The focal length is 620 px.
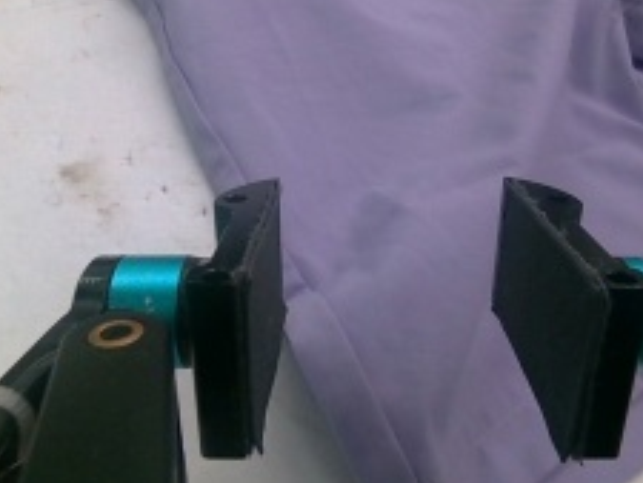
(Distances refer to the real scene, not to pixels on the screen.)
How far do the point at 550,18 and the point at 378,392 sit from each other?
0.594 feet

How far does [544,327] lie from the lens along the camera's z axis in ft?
0.297

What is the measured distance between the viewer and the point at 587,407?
0.079 m

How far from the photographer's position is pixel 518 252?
0.100 m

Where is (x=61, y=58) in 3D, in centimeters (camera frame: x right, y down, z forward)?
(-8.9, -6.3, 21.4)

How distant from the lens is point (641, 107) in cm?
24.4

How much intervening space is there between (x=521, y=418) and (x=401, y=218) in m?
0.063

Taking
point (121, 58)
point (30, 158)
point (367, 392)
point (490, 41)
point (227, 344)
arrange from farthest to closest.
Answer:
point (490, 41), point (121, 58), point (30, 158), point (367, 392), point (227, 344)

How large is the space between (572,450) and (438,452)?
0.206 ft

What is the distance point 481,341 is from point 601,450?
0.082 metres

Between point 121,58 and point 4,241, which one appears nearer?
point 4,241

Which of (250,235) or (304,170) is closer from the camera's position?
(250,235)

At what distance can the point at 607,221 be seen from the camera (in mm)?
204

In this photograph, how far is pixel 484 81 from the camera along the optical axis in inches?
9.00

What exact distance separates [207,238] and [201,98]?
58mm

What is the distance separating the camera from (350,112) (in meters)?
0.210

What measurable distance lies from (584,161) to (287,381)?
0.469ft

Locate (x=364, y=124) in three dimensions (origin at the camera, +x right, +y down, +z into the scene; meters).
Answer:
(0.015, -0.040, 0.208)

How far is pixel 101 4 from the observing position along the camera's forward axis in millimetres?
239

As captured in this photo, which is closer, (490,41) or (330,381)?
(330,381)

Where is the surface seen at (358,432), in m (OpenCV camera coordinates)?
(0.008, 0.043, 0.140)

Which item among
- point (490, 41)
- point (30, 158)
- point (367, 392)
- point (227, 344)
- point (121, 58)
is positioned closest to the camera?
point (227, 344)

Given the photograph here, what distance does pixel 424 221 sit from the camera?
18.0 cm
